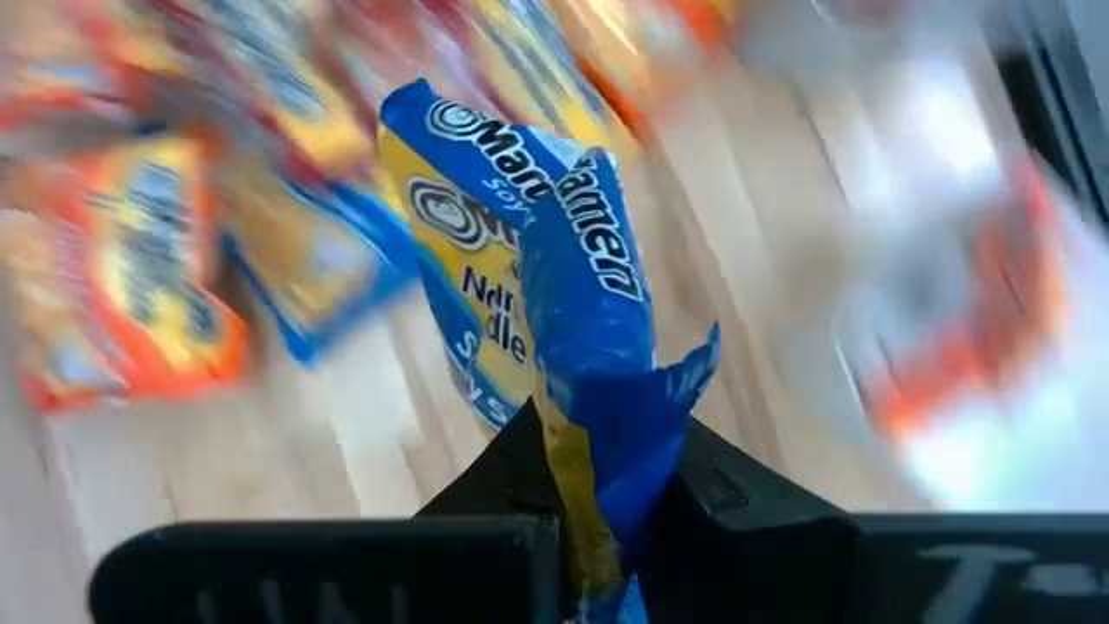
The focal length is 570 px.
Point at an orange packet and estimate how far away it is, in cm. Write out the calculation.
Location: (132, 335)
Edge pixels: (96, 153), (142, 398)
Span in pixels = √((142 − 96)² + (398 − 153)²) = 249 px
Physical span ≈ 11.8 cm
Depth = focal length × physical span ÷ span in pixels = 570 × 11.8 ÷ 249 = 27.0 cm
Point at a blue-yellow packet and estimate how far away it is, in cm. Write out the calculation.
Location: (317, 241)
Edge pixels: (273, 171), (363, 315)
Span in pixels = √((363 − 273)² + (315 − 171)²) = 170 px
Physical span ≈ 7.9 cm
Depth = focal length × physical span ÷ span in pixels = 570 × 7.9 ÷ 170 = 26.5 cm
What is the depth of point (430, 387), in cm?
30.4
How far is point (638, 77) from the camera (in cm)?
30.6
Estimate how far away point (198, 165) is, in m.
0.267
